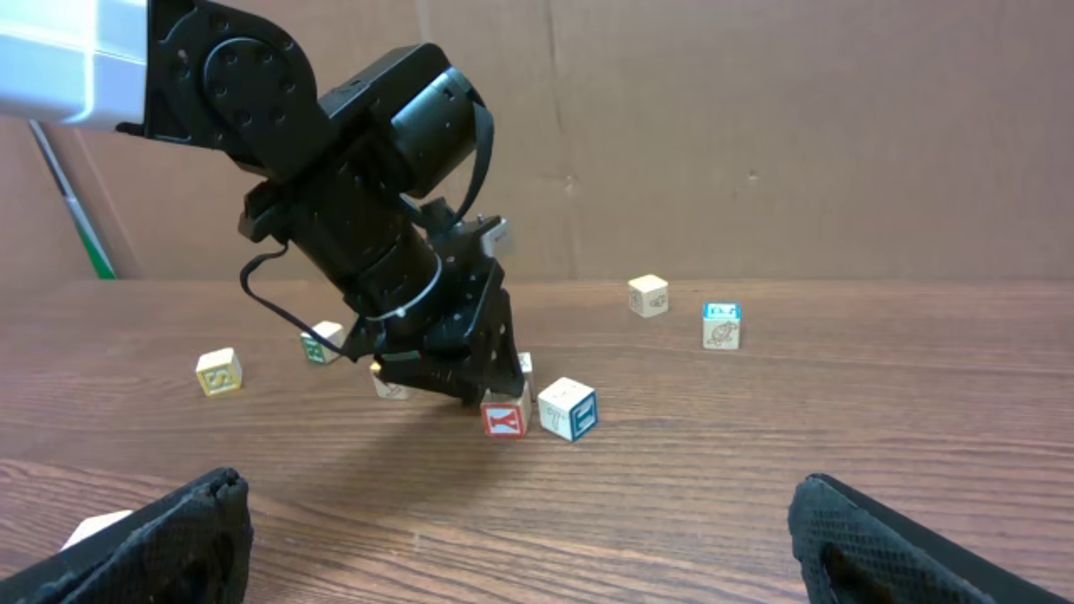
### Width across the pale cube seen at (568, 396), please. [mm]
44

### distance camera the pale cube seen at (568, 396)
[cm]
39.0

